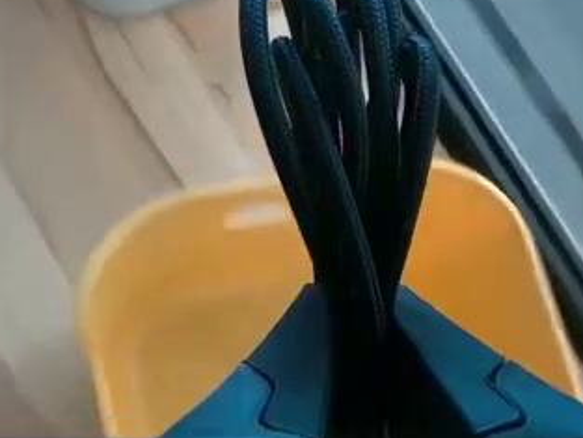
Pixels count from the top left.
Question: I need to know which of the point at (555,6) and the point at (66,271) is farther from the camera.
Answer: the point at (555,6)

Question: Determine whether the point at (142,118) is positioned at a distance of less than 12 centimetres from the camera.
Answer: nope

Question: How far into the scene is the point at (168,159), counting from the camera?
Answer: 25.0 centimetres

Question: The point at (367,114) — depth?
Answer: 9.6 centimetres

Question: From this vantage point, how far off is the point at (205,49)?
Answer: 27.1 centimetres

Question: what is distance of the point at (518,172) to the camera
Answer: 29.7 centimetres

